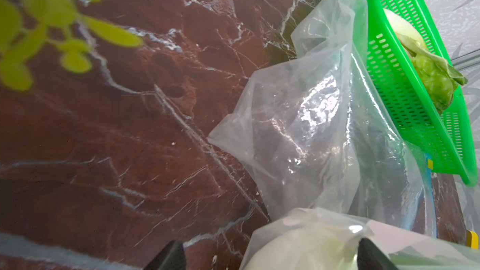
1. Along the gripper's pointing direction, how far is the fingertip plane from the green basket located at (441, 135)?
approx. 209mm
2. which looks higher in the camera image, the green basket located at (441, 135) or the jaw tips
the green basket located at (441, 135)
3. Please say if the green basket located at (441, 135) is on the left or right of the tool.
right
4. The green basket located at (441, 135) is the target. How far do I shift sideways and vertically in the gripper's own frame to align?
232mm right, 69mm down
